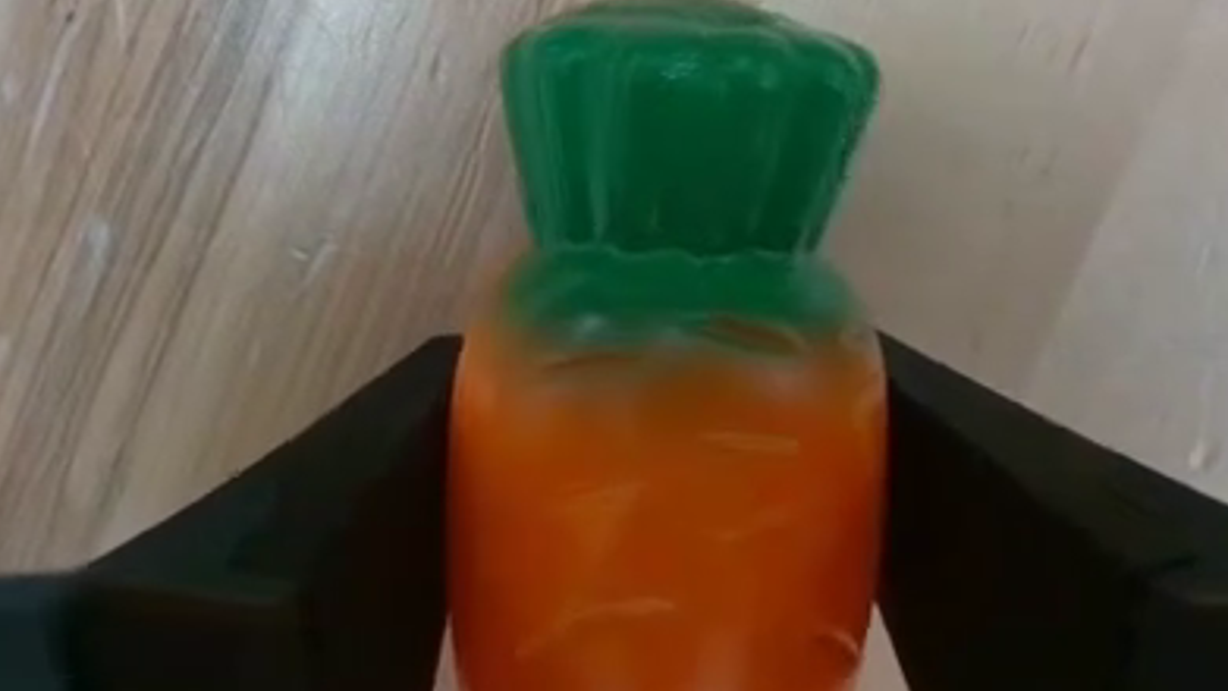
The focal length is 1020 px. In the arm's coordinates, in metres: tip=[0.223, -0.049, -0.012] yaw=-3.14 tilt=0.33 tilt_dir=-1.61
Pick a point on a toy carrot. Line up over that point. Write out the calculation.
Toy carrot: at (670, 413)
Where the gripper would land: (644, 377)
Gap right in the picture ≈ 0.000 m
Gap up in the picture ≈ 0.003 m
Picture right, in the arm's axes = (cos(yaw), sin(yaw)) = (cos(-3.14), sin(-3.14)) = (-1.000, -0.002)
Picture up, in the arm's axes = (-sin(yaw), cos(yaw)) = (0.002, -1.000)
Move = gap right · picture right + gap up · picture up = 0.000 · (-1.000, -0.002) + 0.003 · (0.002, -1.000) = (0.000, -0.003) m
Goal = tip + move = (0.223, -0.049) + (0.000, -0.003) = (0.223, -0.052) m
Length of the move = √(0.000² + (-0.003)²) = 0.003 m
Already lined up (within 0.02 m)? 0.003 < 0.02, so yes
